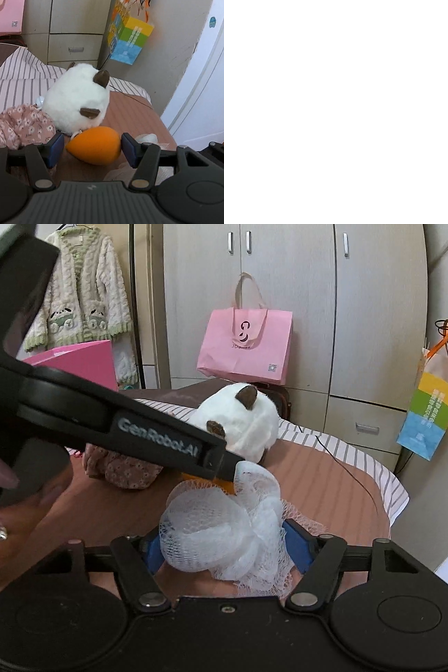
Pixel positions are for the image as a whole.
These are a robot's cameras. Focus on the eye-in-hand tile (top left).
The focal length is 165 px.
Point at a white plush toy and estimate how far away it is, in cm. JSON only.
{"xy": [76, 101], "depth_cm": 15.8}
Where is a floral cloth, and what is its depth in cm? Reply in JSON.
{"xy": [0, 129], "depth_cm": 11.9}
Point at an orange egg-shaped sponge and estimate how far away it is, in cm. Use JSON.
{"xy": [94, 145], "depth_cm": 14.0}
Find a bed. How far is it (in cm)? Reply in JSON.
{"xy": [133, 113], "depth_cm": 24.4}
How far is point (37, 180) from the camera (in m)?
0.06
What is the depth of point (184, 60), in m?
0.45
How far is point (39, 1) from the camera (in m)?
0.73
